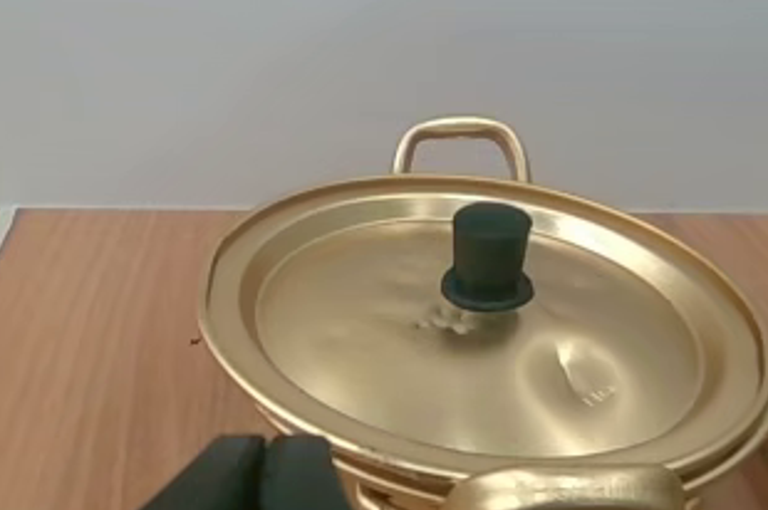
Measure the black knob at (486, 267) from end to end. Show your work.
True size ≈ 3.2 cm
Opposite edges: (486, 204), (486, 310)
Size in the image = 310 - 204 = 106 px
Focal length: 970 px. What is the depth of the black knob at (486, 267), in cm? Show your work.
Distance from the camera = focal length · true size / size in the image = 970 · 3.2 / 106 = 29.3 cm
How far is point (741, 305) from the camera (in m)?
0.296
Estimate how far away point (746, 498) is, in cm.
32.4
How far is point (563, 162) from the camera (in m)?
0.490
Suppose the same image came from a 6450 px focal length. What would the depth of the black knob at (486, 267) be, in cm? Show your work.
Distance from the camera = focal length · true size / size in the image = 6450 · 3.2 / 106 = 194.7 cm
